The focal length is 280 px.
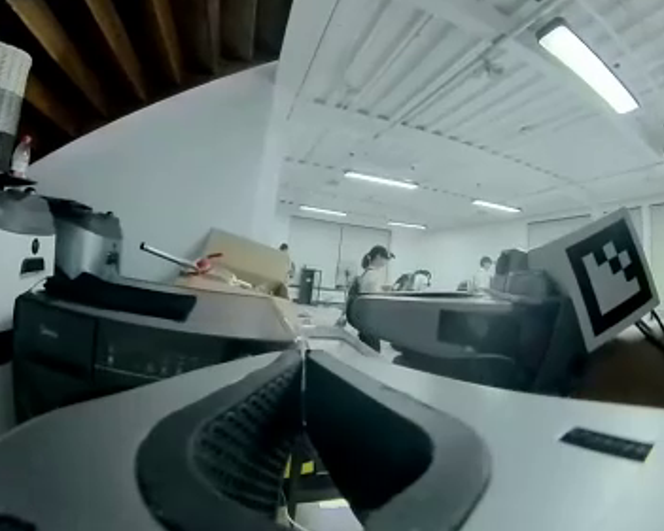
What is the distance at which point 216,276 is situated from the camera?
1297 millimetres

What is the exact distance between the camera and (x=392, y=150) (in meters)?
3.368

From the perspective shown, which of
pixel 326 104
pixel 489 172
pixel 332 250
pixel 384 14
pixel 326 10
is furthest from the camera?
pixel 332 250

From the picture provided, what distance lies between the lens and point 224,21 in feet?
4.175

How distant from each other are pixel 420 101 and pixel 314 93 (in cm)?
101.0

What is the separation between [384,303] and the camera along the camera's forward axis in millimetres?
169

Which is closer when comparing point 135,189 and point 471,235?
point 135,189

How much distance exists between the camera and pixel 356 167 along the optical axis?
405.0 cm

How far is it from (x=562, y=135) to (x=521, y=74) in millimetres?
1379

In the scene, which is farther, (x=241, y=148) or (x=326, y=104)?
(x=326, y=104)

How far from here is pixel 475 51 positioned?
1616 mm

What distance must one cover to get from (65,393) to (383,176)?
4.292m

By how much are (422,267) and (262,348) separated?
4.876 meters

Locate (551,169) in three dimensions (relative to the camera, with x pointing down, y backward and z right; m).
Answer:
(-1.268, -3.561, 3.269)

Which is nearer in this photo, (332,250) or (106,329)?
(106,329)

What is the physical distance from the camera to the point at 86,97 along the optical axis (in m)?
1.119

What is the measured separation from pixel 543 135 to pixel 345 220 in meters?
3.114

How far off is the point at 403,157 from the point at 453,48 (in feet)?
6.521

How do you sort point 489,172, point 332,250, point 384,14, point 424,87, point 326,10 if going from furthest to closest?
point 332,250
point 489,172
point 424,87
point 384,14
point 326,10

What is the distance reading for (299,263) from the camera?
4656 millimetres

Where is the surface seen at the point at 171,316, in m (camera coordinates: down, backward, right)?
(0.123, -0.578, -0.347)

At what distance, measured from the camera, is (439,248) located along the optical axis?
5189mm

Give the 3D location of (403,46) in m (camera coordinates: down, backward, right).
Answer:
(-1.520, -1.638, 0.553)
